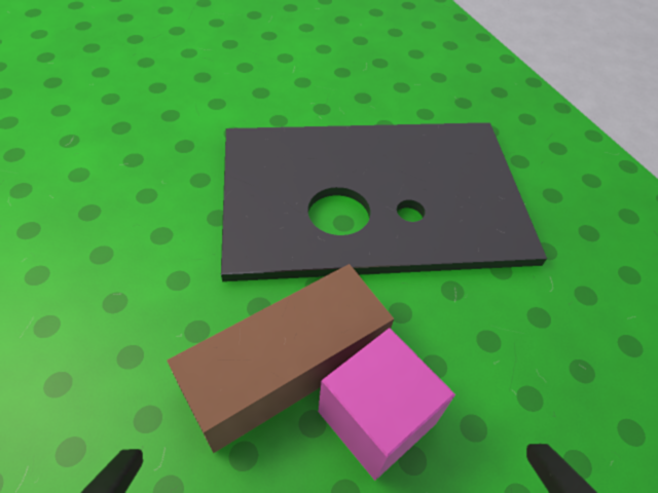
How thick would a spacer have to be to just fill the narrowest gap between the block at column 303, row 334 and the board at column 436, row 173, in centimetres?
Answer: 1.4 cm.
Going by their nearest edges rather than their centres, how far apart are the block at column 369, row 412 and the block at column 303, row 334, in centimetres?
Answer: 0.6 cm.
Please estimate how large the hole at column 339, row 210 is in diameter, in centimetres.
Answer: 4.0 cm.
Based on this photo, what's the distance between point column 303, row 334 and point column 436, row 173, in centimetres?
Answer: 16.2 cm.
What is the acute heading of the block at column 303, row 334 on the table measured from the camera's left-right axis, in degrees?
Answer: 34 degrees.
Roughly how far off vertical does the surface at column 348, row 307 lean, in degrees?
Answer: 90 degrees.
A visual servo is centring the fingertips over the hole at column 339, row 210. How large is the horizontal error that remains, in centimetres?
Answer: 18.0 cm.
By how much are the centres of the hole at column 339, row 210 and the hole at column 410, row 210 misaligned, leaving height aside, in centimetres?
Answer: 4.6 cm.
